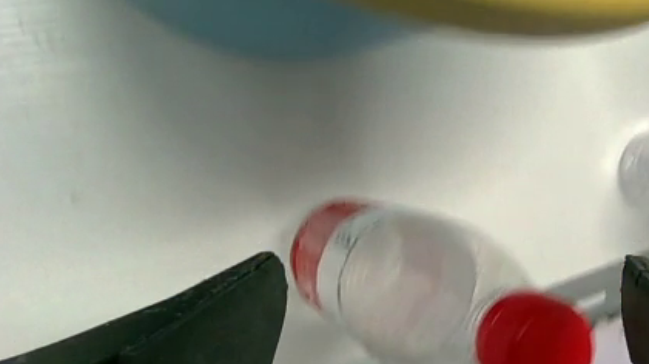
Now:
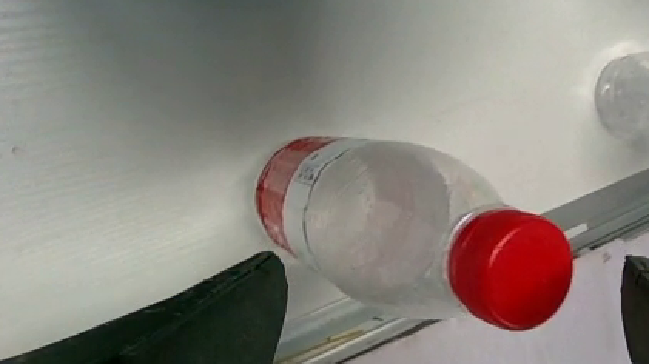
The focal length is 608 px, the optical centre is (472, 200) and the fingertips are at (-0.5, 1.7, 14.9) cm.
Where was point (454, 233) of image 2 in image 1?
[482, 310]
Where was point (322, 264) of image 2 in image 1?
[353, 325]
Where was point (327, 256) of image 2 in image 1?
[358, 318]
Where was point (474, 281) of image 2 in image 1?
[499, 356]
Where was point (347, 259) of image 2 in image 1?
[377, 322]
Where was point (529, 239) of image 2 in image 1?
[553, 324]
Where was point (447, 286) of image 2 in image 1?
[474, 357]
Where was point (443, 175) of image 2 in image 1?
[472, 252]
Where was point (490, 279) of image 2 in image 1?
[516, 357]
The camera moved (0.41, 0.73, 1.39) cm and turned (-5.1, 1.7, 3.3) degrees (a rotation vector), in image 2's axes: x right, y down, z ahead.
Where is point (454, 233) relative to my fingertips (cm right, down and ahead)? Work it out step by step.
Match in image 1: (482, 310)
Lens distortion: small
Without the rotation = (482, 310) rotated by (5.1, -1.7, -3.3) degrees = (469, 255)
Disparity in y = 255 - 233 = 22 px
Pixels from centre = 255 - 200 = 55 px
Depth = (focal length · move down - pixels from centre · move ahead) / disparity = (608 · 0.73 - 55 · 1.39) / 22 = (443.84 - 76.45) / 22 = 367.39 / 22 = 16.7 cm
Right of the camera = (x - centre x) · depth / focal length = (454 - 472) · 16.7 / 608 = -0.5 cm
Down from the camera = (y - centre y) · depth / focal length = (233 - 200) · 16.7 / 608 = 0.9 cm
Offset = (right, down, depth) - fingertips = (-0.5, 0.9, 16.7) - (-0.5, 1.7, 14.9) = (0.0, -0.8, 1.8) cm
Is that point where the fingertips would close? no
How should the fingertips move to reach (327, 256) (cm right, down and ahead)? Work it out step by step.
Match in image 1: (358, 318)
Lens distortion: small
Without the rotation = (358, 318) rotated by (5.1, -1.7, -3.3) degrees = (346, 270)
Disparity in x = 346 - 327 = 19 px
Pixels from centre = 346 - 472 = -126 px
Depth = (focal length · move right - pixels from centre · move ahead) / disparity = (608 · 0.41 - (-126) · 1.39) / 19 = (249.28 - (-175.14)) / 19 = 424.42 / 19 = 22.3 cm
Right of the camera = (x - centre x) · depth / focal length = (327 - 472) · 22.3 / 608 = -5.3 cm
Down from the camera = (y - centre y) · depth / focal length = (256 - 200) · 22.3 / 608 = 2.1 cm
Offset = (right, down, depth) - fingertips = (-5.3, 2.1, 22.3) - (-0.5, 1.7, 14.9) = (-4.8, 0.4, 7.4) cm
Is that point where the fingertips would close? no
